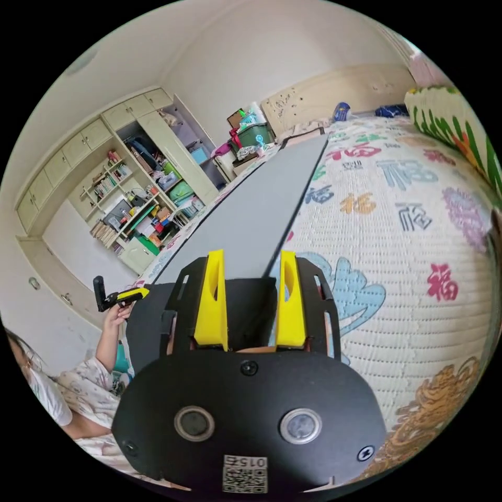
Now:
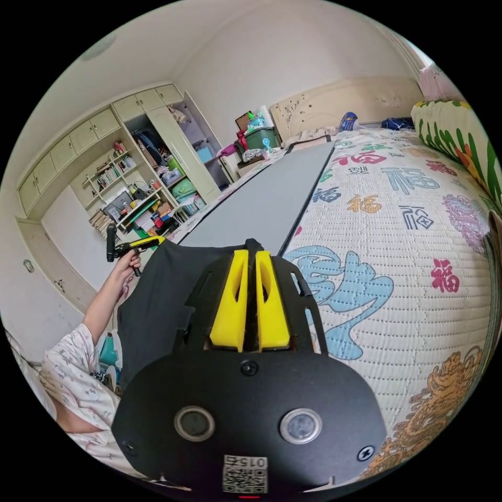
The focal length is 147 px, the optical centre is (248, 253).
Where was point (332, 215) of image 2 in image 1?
[325, 217]
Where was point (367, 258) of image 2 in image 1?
[359, 265]
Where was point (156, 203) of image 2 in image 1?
[155, 208]
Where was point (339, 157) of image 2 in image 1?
[332, 151]
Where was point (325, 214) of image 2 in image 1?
[317, 217]
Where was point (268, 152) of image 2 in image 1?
[262, 148]
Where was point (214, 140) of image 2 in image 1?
[207, 140]
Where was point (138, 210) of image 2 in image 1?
[138, 217]
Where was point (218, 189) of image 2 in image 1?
[216, 189]
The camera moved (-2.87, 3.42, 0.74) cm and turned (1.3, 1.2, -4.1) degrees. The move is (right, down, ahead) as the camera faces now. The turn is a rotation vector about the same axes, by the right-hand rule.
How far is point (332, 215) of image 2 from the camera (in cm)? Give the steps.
In image 1: (325, 217)
Lens distortion: too large to triangulate
Depth by eye ~ 39.5 cm
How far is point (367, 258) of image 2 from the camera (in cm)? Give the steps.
In image 1: (359, 265)
Lens distortion: too large to triangulate
Depth by eye ~ 24.0 cm
